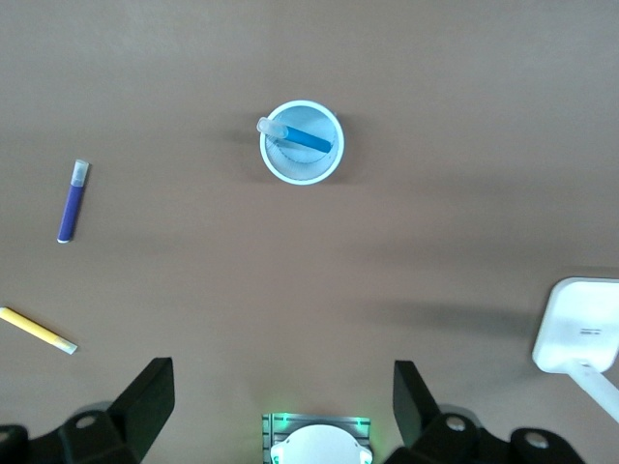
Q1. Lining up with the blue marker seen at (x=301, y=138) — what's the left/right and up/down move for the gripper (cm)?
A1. 0 to the right, then 14 up

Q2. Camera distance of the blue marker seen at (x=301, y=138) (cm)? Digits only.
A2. 43

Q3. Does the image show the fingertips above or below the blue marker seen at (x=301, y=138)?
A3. below

